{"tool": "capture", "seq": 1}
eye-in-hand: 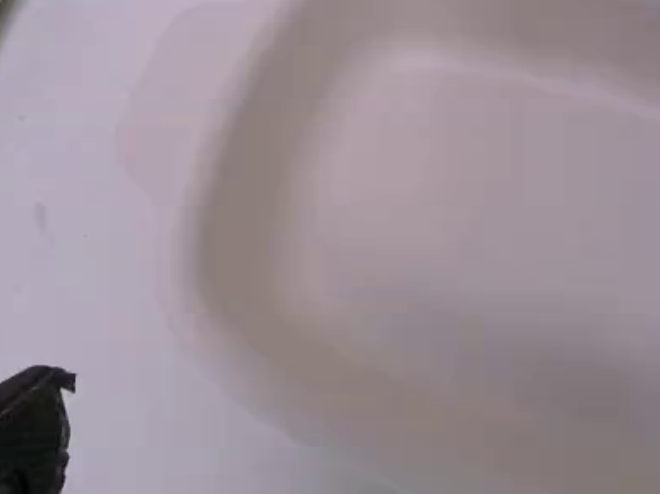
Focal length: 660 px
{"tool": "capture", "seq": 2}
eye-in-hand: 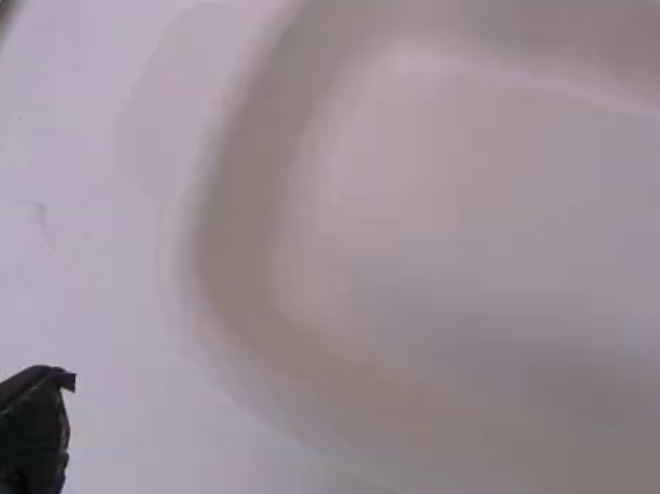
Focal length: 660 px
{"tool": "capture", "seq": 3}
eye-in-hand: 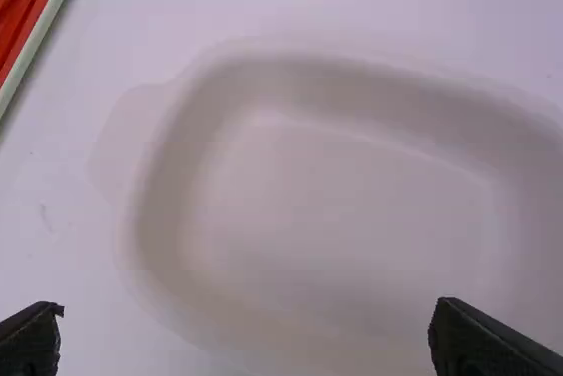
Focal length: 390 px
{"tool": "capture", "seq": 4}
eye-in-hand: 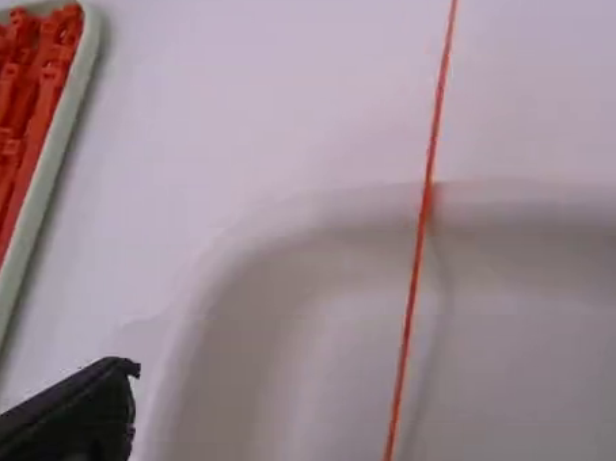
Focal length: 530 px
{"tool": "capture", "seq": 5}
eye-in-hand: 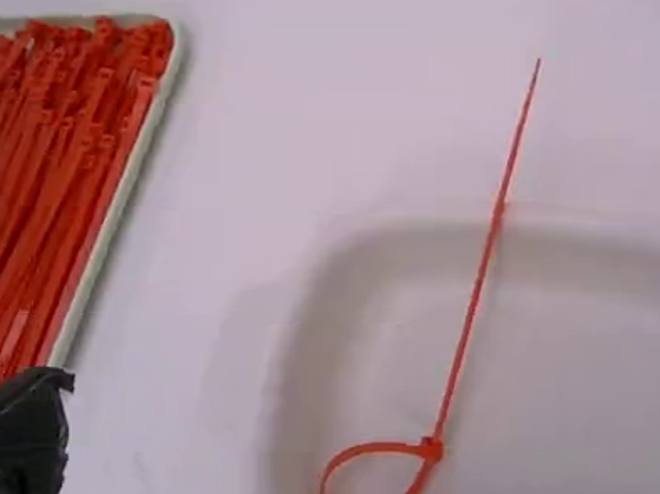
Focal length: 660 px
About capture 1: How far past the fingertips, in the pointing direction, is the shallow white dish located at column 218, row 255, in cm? Approximately 8.3 centimeters
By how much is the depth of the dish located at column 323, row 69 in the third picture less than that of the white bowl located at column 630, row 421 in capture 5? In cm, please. 5.0 centimeters
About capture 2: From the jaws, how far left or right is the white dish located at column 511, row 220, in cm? 3.9 centimeters to the right
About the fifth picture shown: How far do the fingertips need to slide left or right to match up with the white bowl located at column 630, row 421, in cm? 9.1 centimeters to the right
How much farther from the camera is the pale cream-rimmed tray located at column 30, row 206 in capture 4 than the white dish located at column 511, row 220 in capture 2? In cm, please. 4.3 centimeters
